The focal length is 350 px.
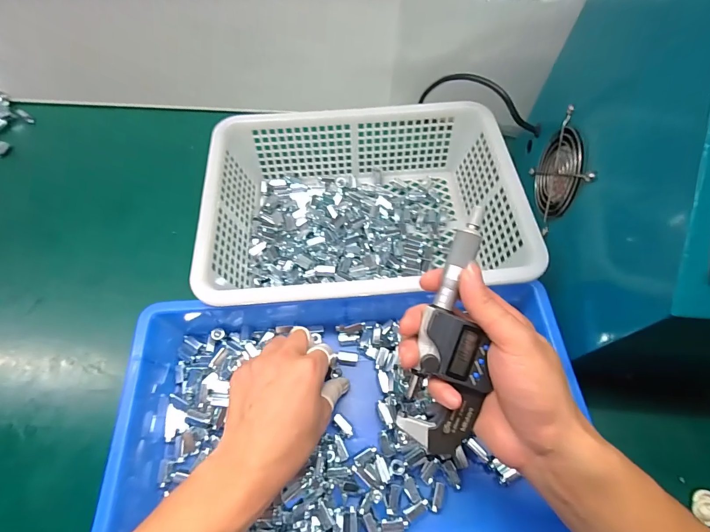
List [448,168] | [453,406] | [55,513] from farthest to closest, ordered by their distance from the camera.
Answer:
[448,168] → [55,513] → [453,406]

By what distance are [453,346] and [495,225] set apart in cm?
19.6

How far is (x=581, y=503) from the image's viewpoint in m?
0.197

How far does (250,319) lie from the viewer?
356mm

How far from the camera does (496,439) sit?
21.8 cm

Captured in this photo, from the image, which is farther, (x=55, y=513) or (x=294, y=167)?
(x=294, y=167)

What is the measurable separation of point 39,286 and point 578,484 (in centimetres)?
53.0

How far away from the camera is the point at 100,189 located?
459 millimetres

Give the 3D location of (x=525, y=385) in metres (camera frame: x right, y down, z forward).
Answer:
(0.095, 0.067, 0.198)

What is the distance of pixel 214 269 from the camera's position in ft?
1.081

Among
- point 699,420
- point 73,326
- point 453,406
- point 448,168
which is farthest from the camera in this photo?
point 448,168

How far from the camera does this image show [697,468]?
0.304 m

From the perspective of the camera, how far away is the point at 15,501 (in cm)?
30.5

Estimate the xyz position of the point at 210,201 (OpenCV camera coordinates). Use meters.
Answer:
(-0.144, -0.064, 0.351)

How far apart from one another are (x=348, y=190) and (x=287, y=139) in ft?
0.312

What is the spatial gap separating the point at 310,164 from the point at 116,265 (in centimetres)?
26.4

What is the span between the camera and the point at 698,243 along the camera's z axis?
0.200 metres

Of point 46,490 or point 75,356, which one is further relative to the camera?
point 75,356

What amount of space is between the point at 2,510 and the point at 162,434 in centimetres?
14.1

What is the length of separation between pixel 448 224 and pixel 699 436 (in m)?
0.309

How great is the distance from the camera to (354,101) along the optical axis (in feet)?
2.397

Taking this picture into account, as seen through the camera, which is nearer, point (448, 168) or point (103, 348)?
point (103, 348)

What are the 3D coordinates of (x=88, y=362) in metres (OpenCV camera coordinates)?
(-0.269, 0.098, 0.358)
